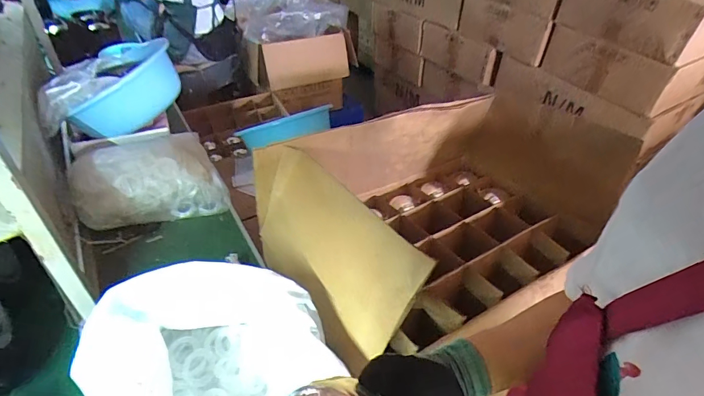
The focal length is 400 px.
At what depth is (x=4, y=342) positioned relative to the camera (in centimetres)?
67.4

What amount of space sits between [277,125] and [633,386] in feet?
4.125

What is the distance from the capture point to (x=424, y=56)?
2.176 meters

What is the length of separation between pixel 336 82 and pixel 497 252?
5.398 ft

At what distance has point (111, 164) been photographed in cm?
94.9

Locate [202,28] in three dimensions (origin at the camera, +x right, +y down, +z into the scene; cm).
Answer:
(-72.3, -81.9, 194.8)

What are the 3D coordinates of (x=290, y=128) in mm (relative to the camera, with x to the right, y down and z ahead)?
(-212, -238, 1389)

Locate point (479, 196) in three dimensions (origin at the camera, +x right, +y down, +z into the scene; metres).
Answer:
(0.343, -0.005, 1.088)

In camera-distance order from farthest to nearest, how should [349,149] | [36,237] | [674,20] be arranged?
[674,20] > [349,149] > [36,237]

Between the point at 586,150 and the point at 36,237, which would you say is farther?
the point at 586,150

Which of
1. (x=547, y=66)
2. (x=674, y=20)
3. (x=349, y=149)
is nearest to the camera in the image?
(x=349, y=149)

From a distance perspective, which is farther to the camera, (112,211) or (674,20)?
(674,20)

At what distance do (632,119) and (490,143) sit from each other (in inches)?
19.49

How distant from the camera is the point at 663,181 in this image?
0.250 meters

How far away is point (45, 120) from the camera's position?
43.29 inches

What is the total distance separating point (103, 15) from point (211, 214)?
111.7cm

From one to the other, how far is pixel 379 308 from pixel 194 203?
0.640 metres

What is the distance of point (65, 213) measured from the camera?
91.7cm

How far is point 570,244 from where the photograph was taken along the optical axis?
95.5 cm

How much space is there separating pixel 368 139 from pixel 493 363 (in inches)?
23.62

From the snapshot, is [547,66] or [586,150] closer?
[586,150]

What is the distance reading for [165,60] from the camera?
122.1 cm

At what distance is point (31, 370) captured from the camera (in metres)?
0.730
